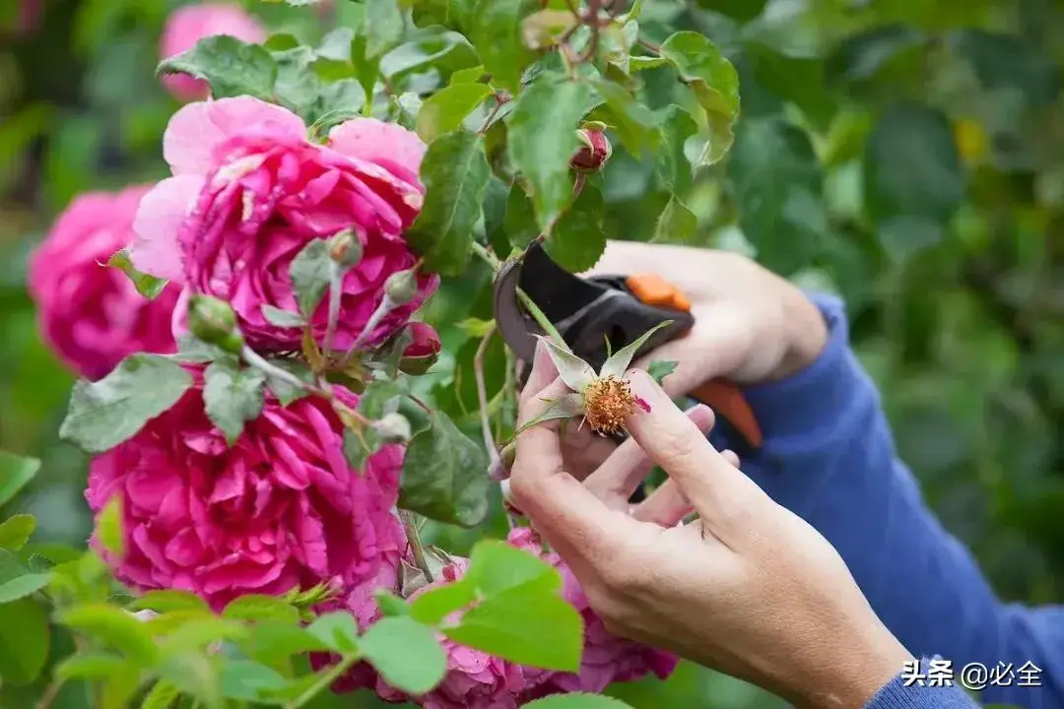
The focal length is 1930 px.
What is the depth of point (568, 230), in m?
0.70
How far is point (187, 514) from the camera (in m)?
0.65
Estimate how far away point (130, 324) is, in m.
1.07
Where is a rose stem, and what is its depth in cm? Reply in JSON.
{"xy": [484, 400], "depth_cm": 74.2}
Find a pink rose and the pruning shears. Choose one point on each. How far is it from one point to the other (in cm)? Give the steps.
Pink rose: at (248, 502), depth ~ 64.7 cm
Pruning shears: at (607, 321), depth ~ 74.7 cm
Offset across the image ~ 13.9 cm
Depth offset = 74.7 - 64.7 = 10.0 cm
Total distance = sqrt(offset across the image**2 + depth offset**2) = sqrt(13.9**2 + 10.0**2) = 17.1 cm
